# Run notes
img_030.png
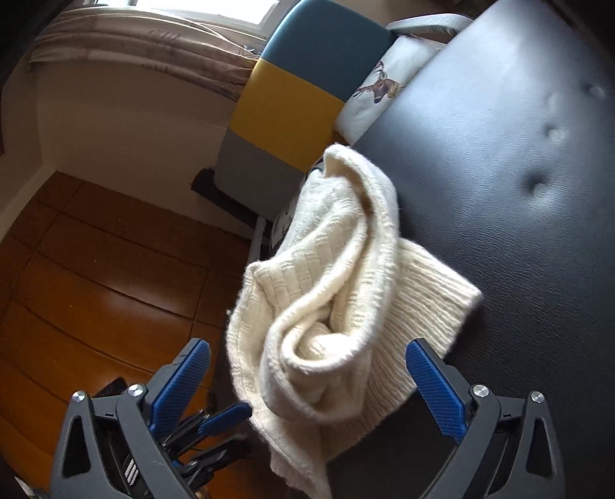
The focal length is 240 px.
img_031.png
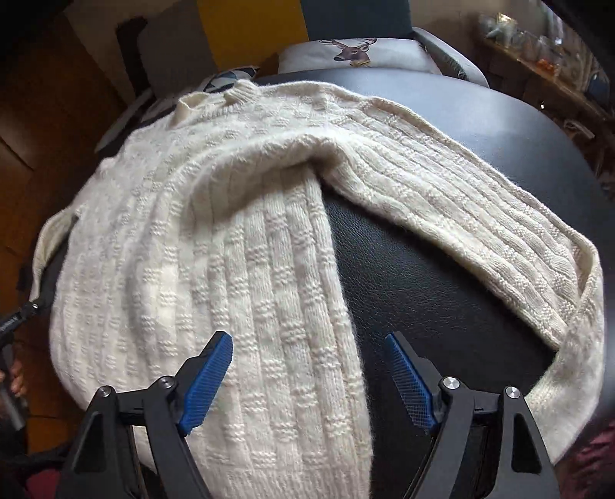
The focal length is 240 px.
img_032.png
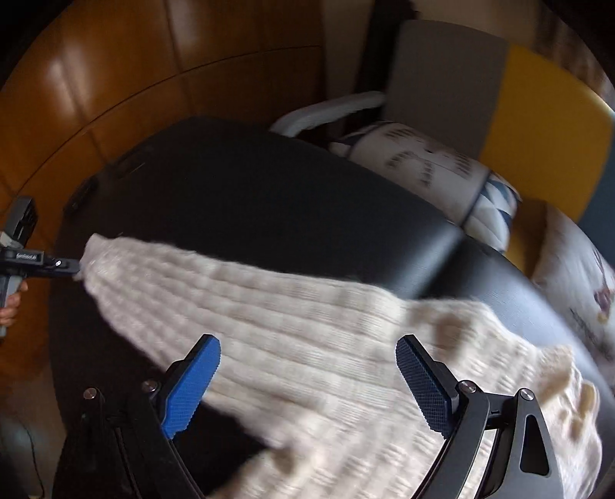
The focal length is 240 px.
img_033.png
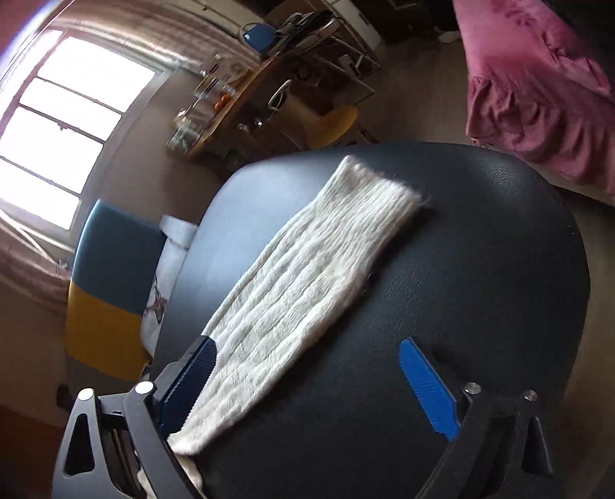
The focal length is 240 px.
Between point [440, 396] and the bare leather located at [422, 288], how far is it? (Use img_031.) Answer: 0.082 m.
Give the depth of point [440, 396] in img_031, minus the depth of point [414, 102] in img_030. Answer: -0.197 m.
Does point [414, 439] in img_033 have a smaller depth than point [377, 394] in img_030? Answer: Yes.
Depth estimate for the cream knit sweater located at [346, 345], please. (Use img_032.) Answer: 0.147 m.
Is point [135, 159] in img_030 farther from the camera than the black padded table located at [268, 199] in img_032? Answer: Yes.
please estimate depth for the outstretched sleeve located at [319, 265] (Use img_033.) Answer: 0.177 m.
